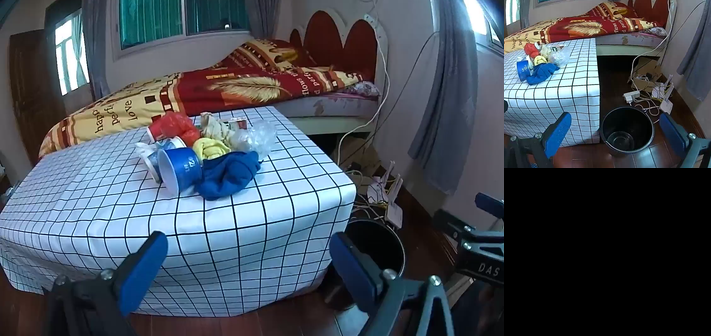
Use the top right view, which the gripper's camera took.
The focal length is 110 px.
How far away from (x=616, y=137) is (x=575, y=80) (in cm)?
47.3

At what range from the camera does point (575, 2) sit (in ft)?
5.230

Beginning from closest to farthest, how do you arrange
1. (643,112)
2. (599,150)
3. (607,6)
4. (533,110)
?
(533,110) → (643,112) → (599,150) → (607,6)

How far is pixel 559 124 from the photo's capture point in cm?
8.6

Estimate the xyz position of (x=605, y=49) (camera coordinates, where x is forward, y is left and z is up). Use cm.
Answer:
(84.8, 1.8, 29.3)

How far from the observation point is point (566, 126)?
3.89 inches

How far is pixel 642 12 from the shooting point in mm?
1147

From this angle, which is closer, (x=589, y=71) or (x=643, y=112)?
(x=589, y=71)

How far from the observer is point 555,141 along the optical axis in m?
0.072

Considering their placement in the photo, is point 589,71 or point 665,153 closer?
point 589,71

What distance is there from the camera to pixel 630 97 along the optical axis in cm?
81.8

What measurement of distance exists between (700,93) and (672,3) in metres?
0.850

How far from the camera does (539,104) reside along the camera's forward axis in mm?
294

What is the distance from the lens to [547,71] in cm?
31.9

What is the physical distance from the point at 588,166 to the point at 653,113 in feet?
2.010

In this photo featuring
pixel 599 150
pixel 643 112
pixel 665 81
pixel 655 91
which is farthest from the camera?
pixel 665 81

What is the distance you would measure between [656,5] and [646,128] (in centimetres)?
123.5

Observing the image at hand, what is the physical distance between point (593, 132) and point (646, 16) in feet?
4.572

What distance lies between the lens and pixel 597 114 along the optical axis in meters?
0.366

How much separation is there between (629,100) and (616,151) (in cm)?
50.2

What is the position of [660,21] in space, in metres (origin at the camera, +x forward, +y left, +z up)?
(0.818, -0.517, 0.629)

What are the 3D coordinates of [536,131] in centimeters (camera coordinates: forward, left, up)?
(41.9, 38.3, -25.0)

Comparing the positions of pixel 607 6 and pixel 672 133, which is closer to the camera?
pixel 672 133
